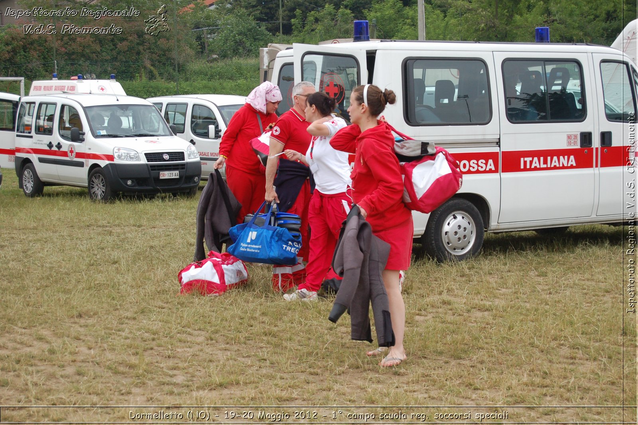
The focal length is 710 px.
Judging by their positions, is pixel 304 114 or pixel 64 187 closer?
pixel 304 114

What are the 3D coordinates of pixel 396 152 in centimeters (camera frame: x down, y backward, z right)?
(-38, -456, 50)

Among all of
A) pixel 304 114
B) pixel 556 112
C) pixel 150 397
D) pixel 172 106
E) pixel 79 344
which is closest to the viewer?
pixel 150 397

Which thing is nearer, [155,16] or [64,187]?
[64,187]

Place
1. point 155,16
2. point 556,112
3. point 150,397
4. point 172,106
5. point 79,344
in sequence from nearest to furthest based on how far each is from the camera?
1. point 150,397
2. point 79,344
3. point 556,112
4. point 172,106
5. point 155,16

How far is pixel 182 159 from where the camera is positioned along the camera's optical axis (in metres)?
12.9

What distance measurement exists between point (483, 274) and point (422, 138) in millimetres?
1460

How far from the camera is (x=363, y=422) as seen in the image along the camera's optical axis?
378 cm

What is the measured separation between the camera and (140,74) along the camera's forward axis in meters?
28.4

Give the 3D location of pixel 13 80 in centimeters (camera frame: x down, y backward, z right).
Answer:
(-473, -2572, -1098)

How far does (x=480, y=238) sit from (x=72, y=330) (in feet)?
13.7

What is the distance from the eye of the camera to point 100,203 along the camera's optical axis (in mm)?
12477

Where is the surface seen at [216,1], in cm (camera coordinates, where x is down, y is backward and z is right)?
(-1542, -5231, -751)

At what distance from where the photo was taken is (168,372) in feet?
14.8

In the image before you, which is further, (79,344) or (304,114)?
(304,114)

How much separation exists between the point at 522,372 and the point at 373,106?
190cm

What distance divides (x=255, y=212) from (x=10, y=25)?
93.4 ft

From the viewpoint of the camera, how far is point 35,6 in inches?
1201

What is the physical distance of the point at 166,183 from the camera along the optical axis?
1273 centimetres

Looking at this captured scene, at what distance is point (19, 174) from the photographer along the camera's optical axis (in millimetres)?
14508

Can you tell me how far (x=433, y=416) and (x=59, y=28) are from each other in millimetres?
28325

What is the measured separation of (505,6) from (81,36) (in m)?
16.6

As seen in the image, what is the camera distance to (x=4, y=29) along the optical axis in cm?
3048
